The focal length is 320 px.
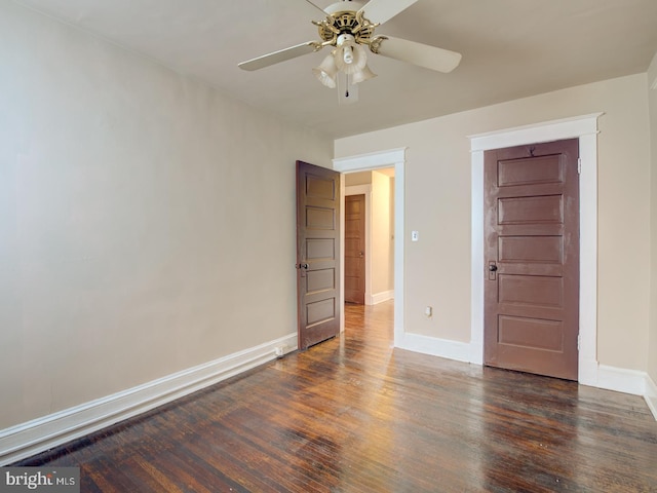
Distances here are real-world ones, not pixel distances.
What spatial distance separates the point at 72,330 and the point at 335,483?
1.84 m

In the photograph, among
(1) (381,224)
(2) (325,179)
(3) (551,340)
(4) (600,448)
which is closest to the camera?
(4) (600,448)

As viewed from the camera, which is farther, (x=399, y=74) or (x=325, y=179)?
(x=325, y=179)

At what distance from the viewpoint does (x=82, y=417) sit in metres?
2.09

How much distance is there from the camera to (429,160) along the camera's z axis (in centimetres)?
358

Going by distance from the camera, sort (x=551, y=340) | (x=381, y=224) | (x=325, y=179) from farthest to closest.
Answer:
(x=381, y=224) → (x=325, y=179) → (x=551, y=340)

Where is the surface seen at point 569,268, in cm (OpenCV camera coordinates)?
(215, 20, 289)

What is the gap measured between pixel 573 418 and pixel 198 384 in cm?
288

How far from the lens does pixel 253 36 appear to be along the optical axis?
210cm

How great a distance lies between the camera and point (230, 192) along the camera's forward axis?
119 inches

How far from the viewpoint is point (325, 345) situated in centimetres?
390

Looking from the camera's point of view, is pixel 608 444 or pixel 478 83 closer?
pixel 608 444

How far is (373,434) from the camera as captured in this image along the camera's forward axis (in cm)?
210

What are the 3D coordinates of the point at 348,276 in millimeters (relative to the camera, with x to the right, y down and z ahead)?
(413, 624, 6672)

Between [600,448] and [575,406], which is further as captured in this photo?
[575,406]

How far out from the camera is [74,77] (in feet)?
6.74

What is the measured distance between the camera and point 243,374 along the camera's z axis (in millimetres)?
3070

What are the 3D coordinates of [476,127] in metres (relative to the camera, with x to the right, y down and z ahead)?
(1.51, -1.21, 3.30)

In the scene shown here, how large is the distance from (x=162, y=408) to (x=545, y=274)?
136 inches

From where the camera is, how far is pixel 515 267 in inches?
122

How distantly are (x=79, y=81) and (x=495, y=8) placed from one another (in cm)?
257

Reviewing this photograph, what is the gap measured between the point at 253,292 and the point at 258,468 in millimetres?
1701

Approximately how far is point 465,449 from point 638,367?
1.85 m
